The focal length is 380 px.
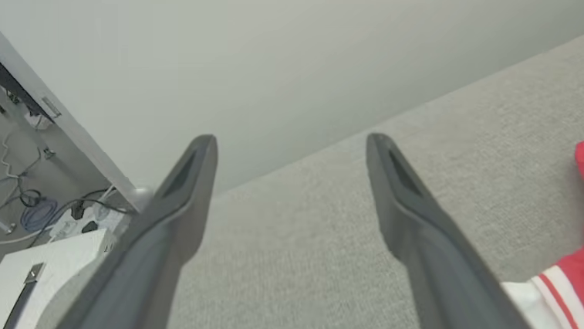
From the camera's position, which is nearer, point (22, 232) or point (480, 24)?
point (480, 24)

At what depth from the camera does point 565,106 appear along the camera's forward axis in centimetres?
32.8

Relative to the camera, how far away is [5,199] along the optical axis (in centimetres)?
128.0

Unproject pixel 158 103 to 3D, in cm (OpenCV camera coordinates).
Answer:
(-20.4, -9.3, 55.7)

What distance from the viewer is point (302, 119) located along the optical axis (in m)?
0.64

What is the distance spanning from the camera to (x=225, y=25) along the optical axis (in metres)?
0.50

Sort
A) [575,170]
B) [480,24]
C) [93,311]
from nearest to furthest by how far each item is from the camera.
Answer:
[93,311]
[575,170]
[480,24]

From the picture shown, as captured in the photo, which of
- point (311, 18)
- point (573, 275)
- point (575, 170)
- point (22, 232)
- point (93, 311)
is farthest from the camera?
point (22, 232)

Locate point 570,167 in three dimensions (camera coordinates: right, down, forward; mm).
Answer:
(206, 2, 285)

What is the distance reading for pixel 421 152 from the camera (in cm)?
34.8

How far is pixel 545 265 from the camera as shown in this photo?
246 mm

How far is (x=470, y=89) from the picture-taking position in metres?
0.41

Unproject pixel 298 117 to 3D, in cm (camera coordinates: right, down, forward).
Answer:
(1.1, -8.1, 63.1)

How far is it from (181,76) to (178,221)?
496 mm

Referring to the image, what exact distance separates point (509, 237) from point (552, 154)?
0.09m

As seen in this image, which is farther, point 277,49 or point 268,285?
point 277,49

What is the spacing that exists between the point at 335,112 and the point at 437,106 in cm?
25.8

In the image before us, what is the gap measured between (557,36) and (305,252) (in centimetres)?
62.8

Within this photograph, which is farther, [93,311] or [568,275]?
[568,275]

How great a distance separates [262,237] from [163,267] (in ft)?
0.89

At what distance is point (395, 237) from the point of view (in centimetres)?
8.7

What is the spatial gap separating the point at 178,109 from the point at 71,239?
0.41 metres

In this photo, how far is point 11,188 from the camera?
133.1 cm
